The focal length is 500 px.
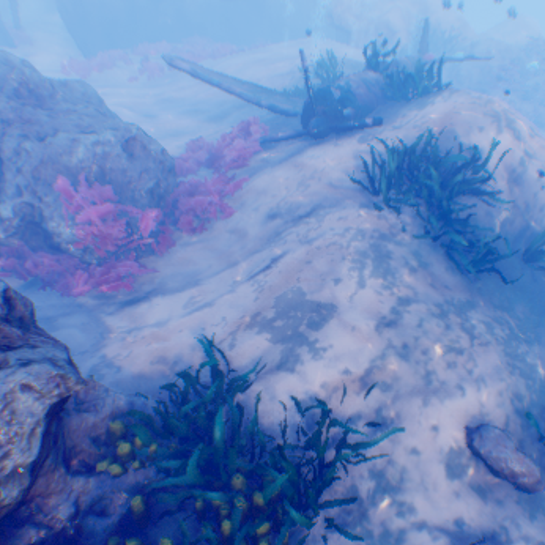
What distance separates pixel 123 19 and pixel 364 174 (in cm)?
2286

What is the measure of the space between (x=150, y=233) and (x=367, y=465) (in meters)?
6.45

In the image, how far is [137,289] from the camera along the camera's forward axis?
10.2 meters

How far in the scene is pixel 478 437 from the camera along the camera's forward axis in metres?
6.76

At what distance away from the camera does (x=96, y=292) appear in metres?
10.4

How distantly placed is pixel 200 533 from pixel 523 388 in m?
5.69

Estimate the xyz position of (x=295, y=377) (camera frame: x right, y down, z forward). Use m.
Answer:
(0.36, 1.56, 7.24)

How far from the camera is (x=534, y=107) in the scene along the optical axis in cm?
2542

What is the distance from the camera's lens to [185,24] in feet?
100.0

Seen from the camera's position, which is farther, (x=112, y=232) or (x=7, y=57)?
(x=7, y=57)

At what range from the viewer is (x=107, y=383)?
8311mm

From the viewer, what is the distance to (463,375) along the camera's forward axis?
7405 mm

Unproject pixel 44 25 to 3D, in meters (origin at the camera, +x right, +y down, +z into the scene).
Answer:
(-12.44, -13.49, 31.75)

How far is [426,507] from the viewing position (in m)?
6.22

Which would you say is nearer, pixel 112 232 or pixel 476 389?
pixel 476 389

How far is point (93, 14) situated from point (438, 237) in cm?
2503

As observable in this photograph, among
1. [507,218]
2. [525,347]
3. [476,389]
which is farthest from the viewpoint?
[507,218]

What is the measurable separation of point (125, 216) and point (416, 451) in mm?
7588

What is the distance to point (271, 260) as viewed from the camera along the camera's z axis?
9.40m

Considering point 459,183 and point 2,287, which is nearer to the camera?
point 2,287

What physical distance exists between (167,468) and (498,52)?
94.0ft

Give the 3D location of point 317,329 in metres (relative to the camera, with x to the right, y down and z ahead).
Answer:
(0.72, 0.92, 7.69)

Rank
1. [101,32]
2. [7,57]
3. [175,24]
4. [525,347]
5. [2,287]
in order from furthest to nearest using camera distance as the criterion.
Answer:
[175,24] → [101,32] → [7,57] → [525,347] → [2,287]
